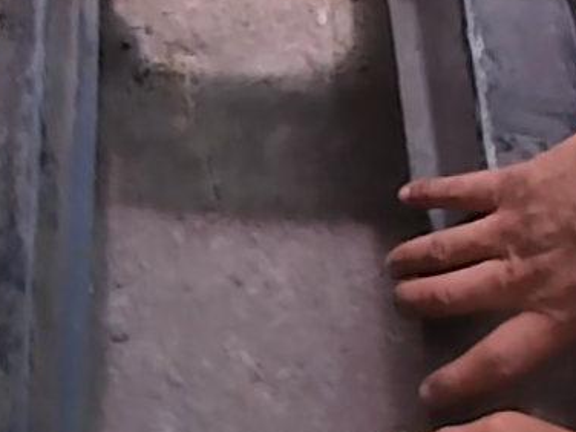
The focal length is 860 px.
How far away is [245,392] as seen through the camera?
1.736 ft

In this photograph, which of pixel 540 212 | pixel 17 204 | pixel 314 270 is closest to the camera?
pixel 540 212

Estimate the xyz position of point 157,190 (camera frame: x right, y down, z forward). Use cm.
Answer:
(-8.3, -1.6, 56.3)

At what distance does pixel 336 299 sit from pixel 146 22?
231 mm

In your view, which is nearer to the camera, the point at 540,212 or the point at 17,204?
the point at 540,212

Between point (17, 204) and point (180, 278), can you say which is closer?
point (17, 204)

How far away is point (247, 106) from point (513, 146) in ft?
0.69

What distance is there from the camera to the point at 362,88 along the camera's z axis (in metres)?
0.58

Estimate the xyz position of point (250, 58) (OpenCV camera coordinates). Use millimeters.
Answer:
(-25, -106, 591)

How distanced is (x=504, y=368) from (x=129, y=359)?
25.1cm

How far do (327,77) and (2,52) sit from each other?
0.665 ft

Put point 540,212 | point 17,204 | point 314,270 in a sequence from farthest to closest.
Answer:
point 314,270, point 17,204, point 540,212

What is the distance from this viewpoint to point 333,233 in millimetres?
552

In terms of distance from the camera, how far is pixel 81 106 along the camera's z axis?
0.51 m

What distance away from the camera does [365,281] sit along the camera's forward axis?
1.781ft

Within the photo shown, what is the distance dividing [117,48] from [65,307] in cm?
20.9

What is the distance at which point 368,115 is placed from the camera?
57.1 centimetres

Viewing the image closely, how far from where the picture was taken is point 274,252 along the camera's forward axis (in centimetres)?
55.0

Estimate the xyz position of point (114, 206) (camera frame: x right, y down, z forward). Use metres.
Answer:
(-0.110, -0.006, 0.562)

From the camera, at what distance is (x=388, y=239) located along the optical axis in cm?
55.0

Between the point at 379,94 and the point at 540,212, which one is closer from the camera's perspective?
the point at 540,212

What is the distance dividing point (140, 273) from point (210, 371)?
0.252 feet

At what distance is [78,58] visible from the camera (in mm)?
518
